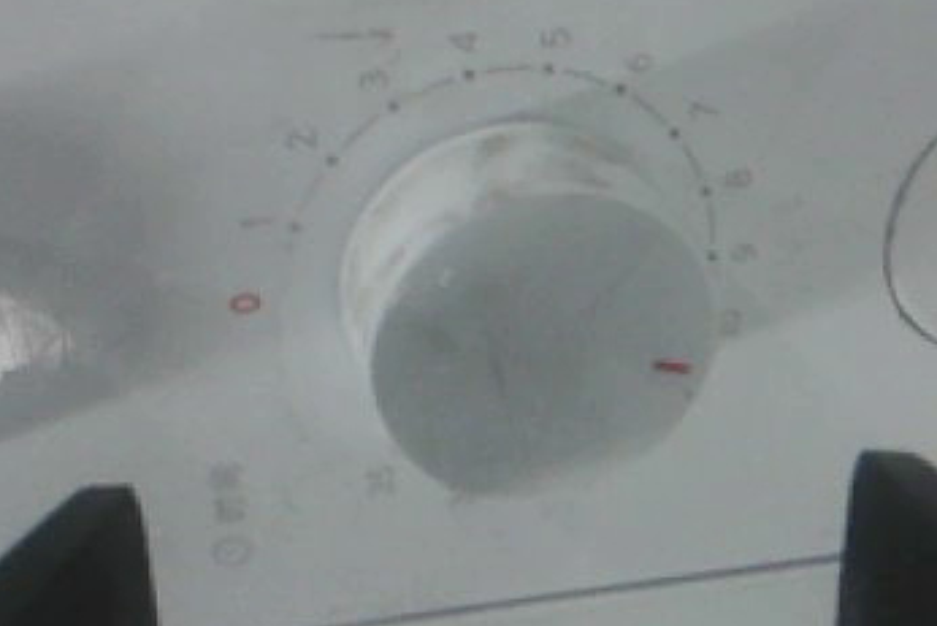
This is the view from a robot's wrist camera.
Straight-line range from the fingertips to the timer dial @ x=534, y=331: 1 in.
